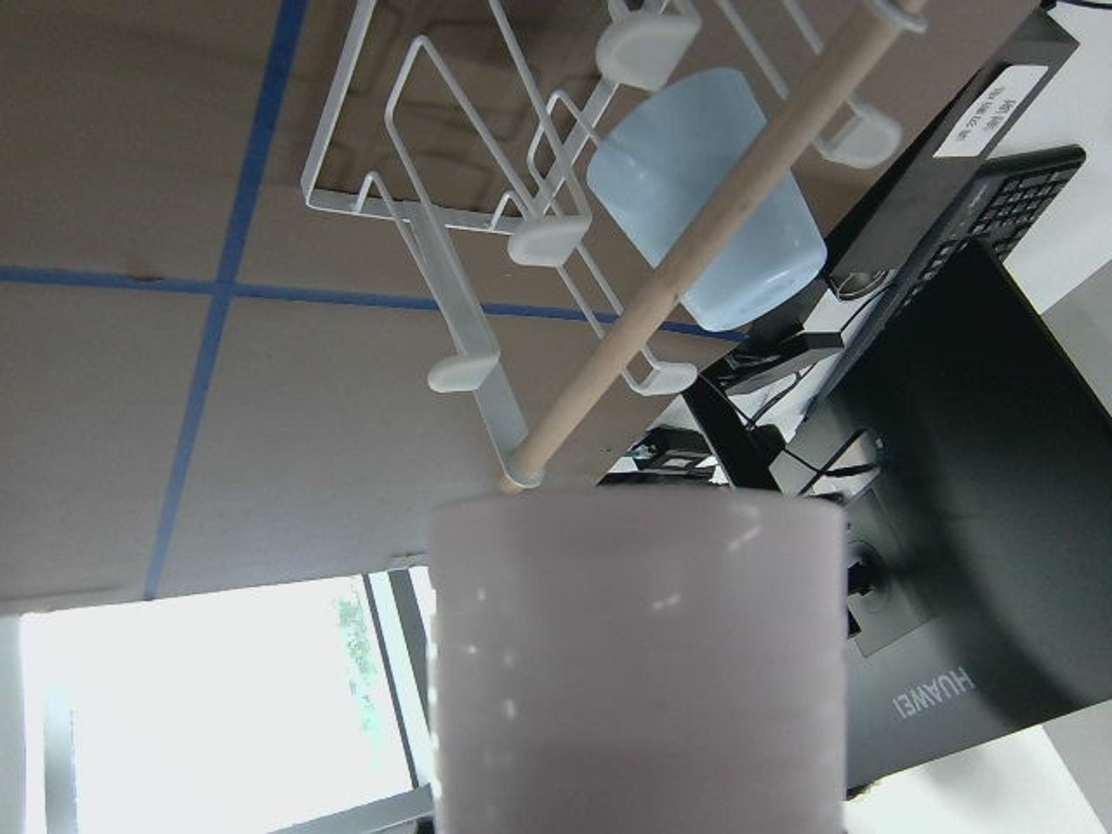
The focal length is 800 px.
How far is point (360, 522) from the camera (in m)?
0.72
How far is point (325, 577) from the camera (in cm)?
78.9
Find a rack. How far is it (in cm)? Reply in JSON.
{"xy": [643, 44], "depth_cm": 20.2}
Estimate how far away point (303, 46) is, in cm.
33.8
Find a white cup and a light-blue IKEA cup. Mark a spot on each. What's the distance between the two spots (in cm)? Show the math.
White cup: pixel (638, 678), depth ≈ 9.8 cm
Light-blue IKEA cup: pixel (654, 172), depth ≈ 30.5 cm
Offset in the image plane ≈ 12.7 cm
Depth offset = 30.5 - 9.8 = 20.7 cm
Total distance = √(offset in the image plane² + depth offset²) = √(12.7² + 20.7²) = 24.3 cm
